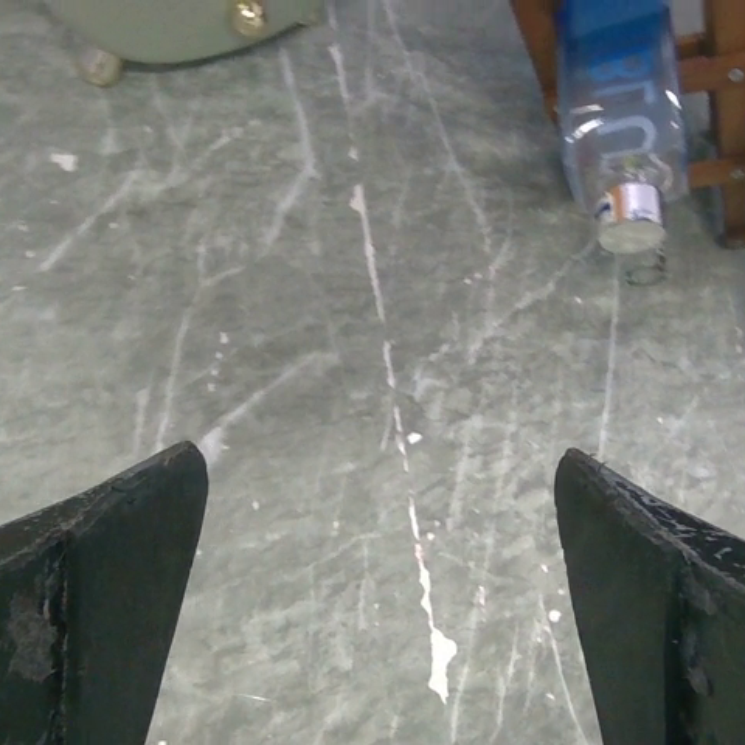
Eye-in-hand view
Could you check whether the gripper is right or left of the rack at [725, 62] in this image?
Left.
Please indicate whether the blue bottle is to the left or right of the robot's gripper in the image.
Right.
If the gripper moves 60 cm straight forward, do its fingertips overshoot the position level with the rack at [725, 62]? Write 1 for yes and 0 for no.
1
